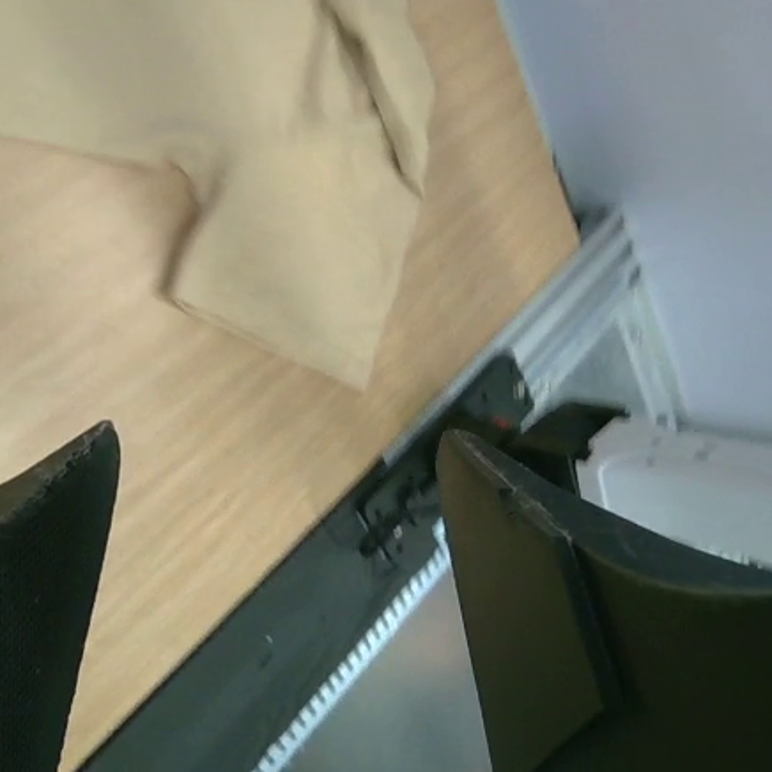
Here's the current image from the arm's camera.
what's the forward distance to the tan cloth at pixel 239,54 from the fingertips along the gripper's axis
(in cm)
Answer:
34.7 cm
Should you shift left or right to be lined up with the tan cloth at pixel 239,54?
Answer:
left
